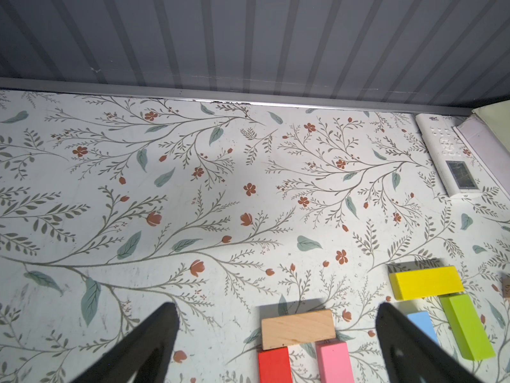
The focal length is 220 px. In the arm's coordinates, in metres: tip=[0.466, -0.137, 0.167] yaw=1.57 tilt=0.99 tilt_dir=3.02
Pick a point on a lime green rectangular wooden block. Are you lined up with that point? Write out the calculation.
Lime green rectangular wooden block: at (474, 345)
Going straight down, the gripper lands at: (248, 316)
Error right in the image ≈ 0.252 m
Error up in the image ≈ -0.027 m
Image right, in the arm's axes = (cos(yaw), sin(yaw)) = (cos(1.57), sin(1.57)) = (0.001, 1.000)
Image up, in the arm's axes = (-sin(yaw), cos(yaw)) = (-1.000, 0.001)
Move = error right · image right + error up · image up = 0.252 · (0.001, 1.000) + (-0.027) · (-1.000, 0.001) = (0.027, 0.252) m
Goal = tip + move = (0.466, -0.137) + (0.027, 0.252) = (0.493, 0.115) m
Length of the move = √(0.027² + 0.252²) = 0.253 m
Lined up (within 0.02 m)? 0.253 ≥ 0.02, so no
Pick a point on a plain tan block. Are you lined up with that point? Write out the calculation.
Plain tan block: at (306, 327)
Going straight down, the gripper lands at: (248, 316)
Error right in the image ≈ 0.058 m
Error up in the image ≈ -0.010 m
Image right, in the arm's axes = (cos(yaw), sin(yaw)) = (cos(1.57), sin(1.57)) = (0.001, 1.000)
Image up, in the arm's axes = (-sin(yaw), cos(yaw)) = (-1.000, 0.001)
Move = error right · image right + error up · image up = 0.058 · (0.001, 1.000) + (-0.010) · (-1.000, 0.001) = (0.010, 0.058) m
Goal = tip + move = (0.466, -0.137) + (0.010, 0.058) = (0.476, -0.079) m
Length of the move = √(0.010² + 0.058²) = 0.059 m
Lined up (within 0.02 m)? 0.059 ≥ 0.02, so no
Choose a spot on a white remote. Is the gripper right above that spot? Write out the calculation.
White remote: at (451, 161)
Going straight down, the gripper lands at: (248, 316)
Error right in the image ≈ 0.317 m
Error up in the image ≈ 0.208 m
Image right, in the arm's axes = (cos(yaw), sin(yaw)) = (cos(1.57), sin(1.57)) = (0.001, 1.000)
Image up, in the arm's axes = (-sin(yaw), cos(yaw)) = (-1.000, 0.001)
Move = error right · image right + error up · image up = 0.317 · (0.001, 1.000) + 0.208 · (-1.000, 0.001) = (-0.208, 0.317) m
Goal = tip + move = (0.466, -0.137) + (-0.208, 0.317) = (0.258, 0.180) m
Length of the move = √((-0.208)² + 0.317²) = 0.379 m
Lined up (within 0.02 m)? 0.379 ≥ 0.02, so no
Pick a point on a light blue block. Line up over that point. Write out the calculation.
Light blue block: at (419, 318)
Going straight down, the gripper lands at: (248, 316)
Error right in the image ≈ 0.190 m
Error up in the image ≈ -0.002 m
Image right, in the arm's axes = (cos(yaw), sin(yaw)) = (cos(1.57), sin(1.57)) = (0.001, 1.000)
Image up, in the arm's axes = (-sin(yaw), cos(yaw)) = (-1.000, 0.001)
Move = error right · image right + error up · image up = 0.190 · (0.001, 1.000) + (-0.002) · (-1.000, 0.001) = (0.002, 0.190) m
Goal = tip + move = (0.466, -0.137) + (0.002, 0.190) = (0.468, 0.053) m
Length of the move = √(0.002² + 0.190²) = 0.190 m
Already lined up (within 0.02 m)? 0.190 ≥ 0.02, so no
